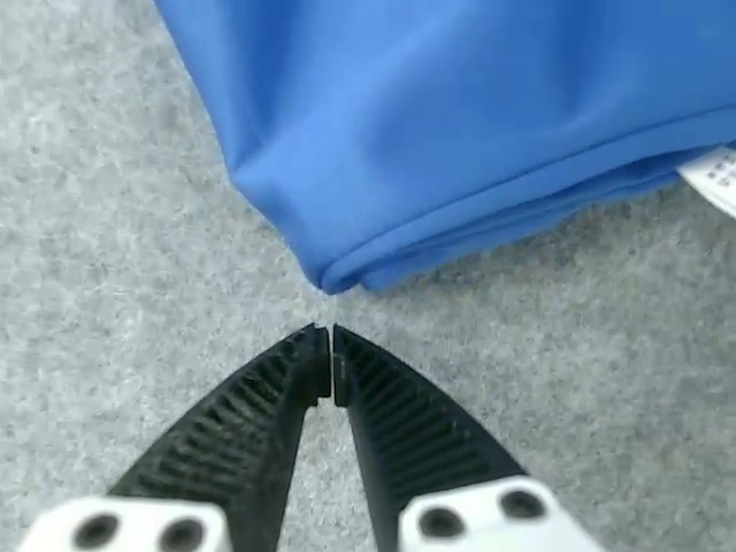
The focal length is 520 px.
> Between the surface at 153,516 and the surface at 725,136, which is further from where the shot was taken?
The surface at 725,136
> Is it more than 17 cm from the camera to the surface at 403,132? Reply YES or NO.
NO
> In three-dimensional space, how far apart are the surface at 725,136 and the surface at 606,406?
8.0 cm
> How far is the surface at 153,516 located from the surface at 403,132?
7.6 cm
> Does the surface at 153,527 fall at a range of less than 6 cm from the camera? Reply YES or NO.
NO
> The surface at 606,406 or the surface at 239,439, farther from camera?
The surface at 606,406
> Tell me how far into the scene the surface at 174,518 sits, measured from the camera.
7.4 cm
